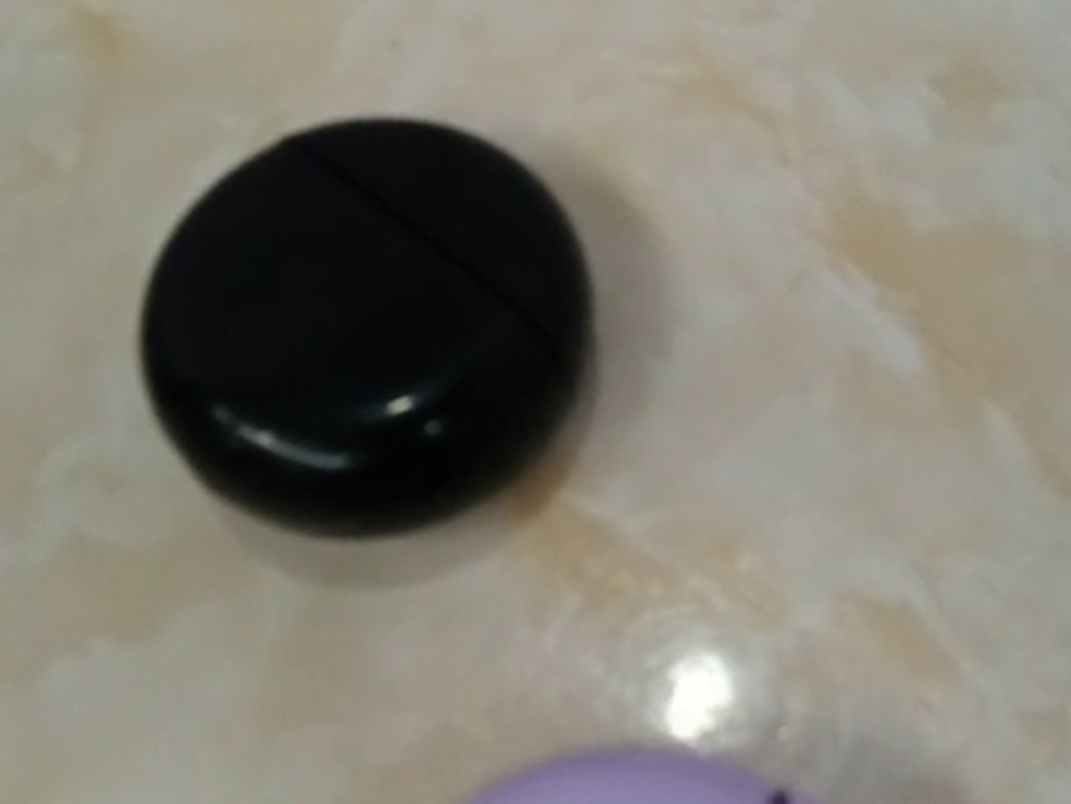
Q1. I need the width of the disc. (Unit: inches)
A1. About 1.9 inches, judging by the image.

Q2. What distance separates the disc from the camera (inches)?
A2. 4.4 inches or so.

